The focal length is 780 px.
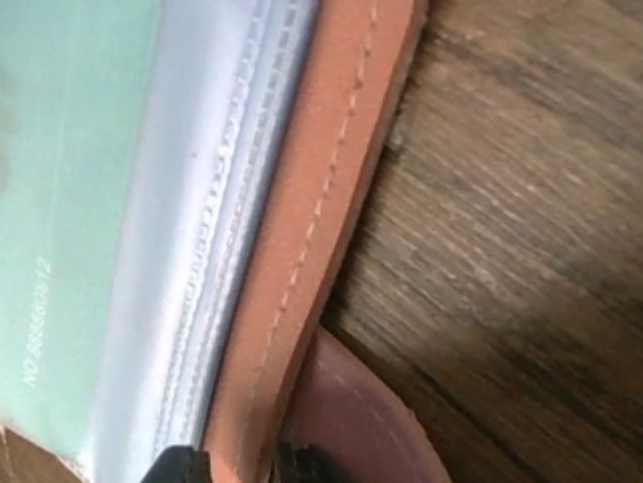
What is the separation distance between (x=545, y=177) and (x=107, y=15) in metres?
0.051

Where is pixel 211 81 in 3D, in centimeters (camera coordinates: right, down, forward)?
(-1.1, -1.6, 7.8)

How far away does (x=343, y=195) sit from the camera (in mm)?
77

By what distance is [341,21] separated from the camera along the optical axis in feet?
0.230

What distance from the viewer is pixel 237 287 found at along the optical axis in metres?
0.087

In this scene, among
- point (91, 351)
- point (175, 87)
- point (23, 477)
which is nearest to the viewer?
point (175, 87)

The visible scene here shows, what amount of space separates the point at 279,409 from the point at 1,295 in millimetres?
52

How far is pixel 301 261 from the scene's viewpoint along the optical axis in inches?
3.23

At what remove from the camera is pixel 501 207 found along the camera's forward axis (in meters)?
0.070

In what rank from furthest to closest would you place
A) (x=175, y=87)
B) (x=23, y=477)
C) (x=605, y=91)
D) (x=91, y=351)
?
(x=23, y=477), (x=91, y=351), (x=175, y=87), (x=605, y=91)

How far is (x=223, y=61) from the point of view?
7.7 centimetres

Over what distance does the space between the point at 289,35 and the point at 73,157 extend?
39 mm

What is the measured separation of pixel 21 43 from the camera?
0.096 metres

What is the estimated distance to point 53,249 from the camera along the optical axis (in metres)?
0.106

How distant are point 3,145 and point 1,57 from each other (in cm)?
1.3

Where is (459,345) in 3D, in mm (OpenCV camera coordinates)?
(13, 10, 78)

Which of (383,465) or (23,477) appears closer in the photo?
(383,465)

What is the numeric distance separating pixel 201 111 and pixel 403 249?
0.99 inches

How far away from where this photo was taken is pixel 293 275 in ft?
0.272

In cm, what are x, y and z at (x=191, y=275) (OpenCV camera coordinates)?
(-1.5, 0.4, 8.9)

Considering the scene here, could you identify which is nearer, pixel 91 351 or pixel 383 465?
pixel 383 465
